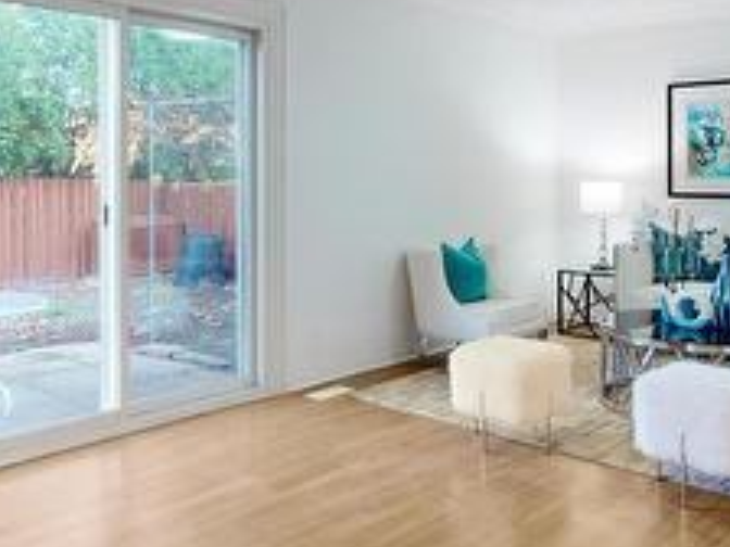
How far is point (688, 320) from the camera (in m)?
4.148
